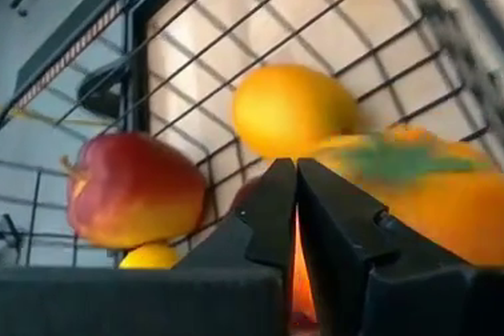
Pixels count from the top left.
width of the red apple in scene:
3.2 inches.
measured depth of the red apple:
9.4 inches.
